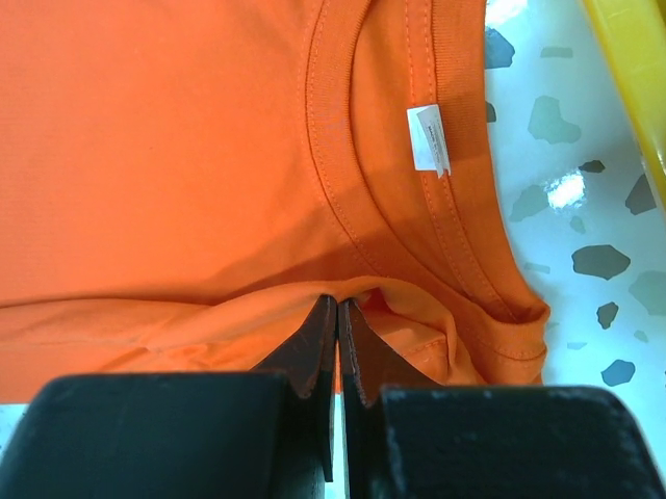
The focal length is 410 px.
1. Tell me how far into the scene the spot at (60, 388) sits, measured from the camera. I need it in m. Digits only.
0.033
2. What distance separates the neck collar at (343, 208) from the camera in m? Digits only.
0.198
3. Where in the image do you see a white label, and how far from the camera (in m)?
(428, 138), 0.162 m
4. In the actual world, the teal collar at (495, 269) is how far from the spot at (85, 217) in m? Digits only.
not in the image
